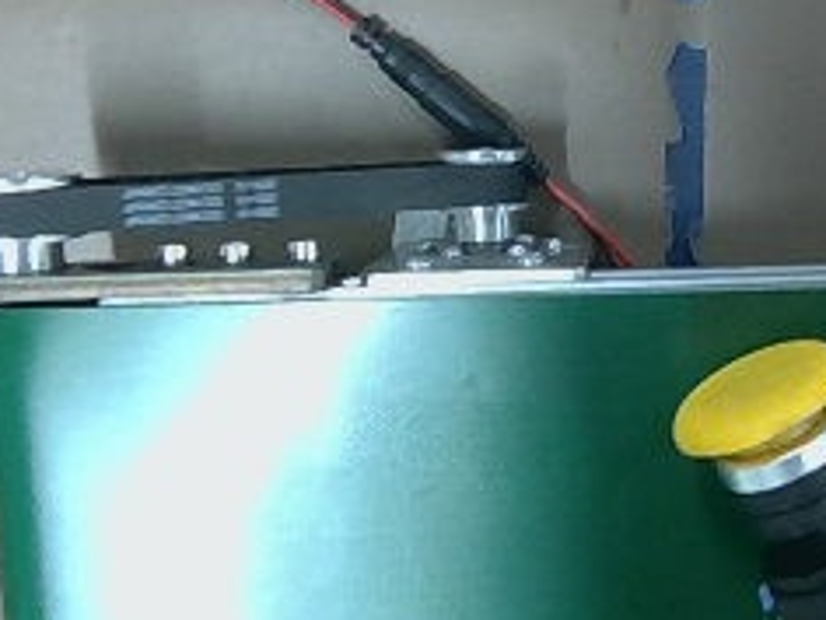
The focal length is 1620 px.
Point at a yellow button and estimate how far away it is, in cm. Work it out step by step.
Position in the image: (764, 397)
Endpoints: (739, 359), (783, 447)
Apparent size = sqrt((783 - 739)^2 + (447 - 359)^2) = 98 px
True size ≈ 2.1 cm
Distance from the camera = focal length * true size / apparent size = 1620 * 2.1 / 98 = 34.7 cm
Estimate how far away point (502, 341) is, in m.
0.351
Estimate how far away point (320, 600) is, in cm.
36.0
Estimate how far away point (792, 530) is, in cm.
35.5
